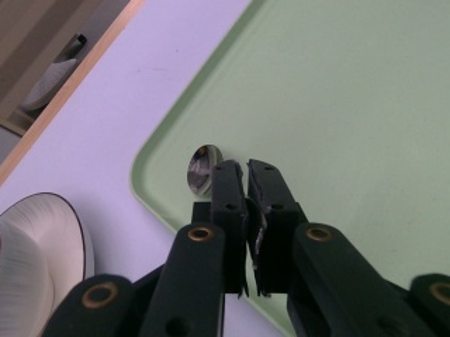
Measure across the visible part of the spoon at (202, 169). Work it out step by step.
Actual size ≈ 3.6 cm
Endpoints: (194, 192), (212, 145)
Size in the image = √((212 − 194)² + (192 − 145)²) = 50 px
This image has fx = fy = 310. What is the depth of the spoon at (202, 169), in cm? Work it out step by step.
Depth = focal length × actual size ÷ size in the image = 310 × 3.6 ÷ 50 = 22.3 cm
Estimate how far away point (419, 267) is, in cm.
14.0
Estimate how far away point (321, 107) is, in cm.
20.3
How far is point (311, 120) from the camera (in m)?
0.202
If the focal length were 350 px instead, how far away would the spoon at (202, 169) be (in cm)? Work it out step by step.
Depth = focal length × actual size ÷ size in the image = 350 × 3.6 ÷ 50 = 25.2 cm
